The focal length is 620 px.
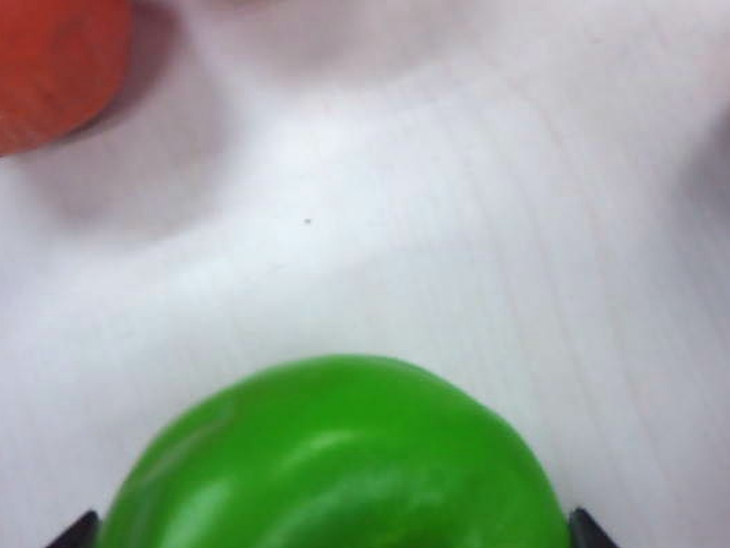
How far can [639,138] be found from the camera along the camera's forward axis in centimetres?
14.8

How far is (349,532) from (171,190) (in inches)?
4.62

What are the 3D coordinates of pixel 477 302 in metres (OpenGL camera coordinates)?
(0.027, -0.007, -0.149)

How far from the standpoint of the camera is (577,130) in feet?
0.495

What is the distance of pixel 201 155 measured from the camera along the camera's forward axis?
17.1 cm

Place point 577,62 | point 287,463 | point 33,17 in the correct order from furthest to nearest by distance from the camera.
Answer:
point 577,62
point 33,17
point 287,463

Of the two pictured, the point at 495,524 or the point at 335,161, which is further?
the point at 335,161

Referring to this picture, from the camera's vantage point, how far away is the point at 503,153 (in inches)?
6.06

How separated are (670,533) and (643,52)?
0.112 metres

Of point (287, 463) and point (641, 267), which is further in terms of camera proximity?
point (641, 267)

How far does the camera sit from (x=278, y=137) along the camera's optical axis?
0.167m

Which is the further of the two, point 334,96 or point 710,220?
point 334,96

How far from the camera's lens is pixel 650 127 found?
0.484 ft

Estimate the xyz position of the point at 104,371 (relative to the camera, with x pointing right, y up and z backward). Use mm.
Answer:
(-68, -25, -166)

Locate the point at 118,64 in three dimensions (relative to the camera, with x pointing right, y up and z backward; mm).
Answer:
(-61, 51, -158)

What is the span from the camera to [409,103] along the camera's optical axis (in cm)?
16.1

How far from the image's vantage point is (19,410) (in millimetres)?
169

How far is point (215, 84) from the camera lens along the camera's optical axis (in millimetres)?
173

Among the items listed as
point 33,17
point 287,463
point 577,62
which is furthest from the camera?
point 577,62

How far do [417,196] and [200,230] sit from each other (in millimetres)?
58

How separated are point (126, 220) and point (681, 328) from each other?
14.3 centimetres

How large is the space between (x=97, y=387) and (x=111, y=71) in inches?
3.13

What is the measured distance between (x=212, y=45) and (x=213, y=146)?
0.096ft
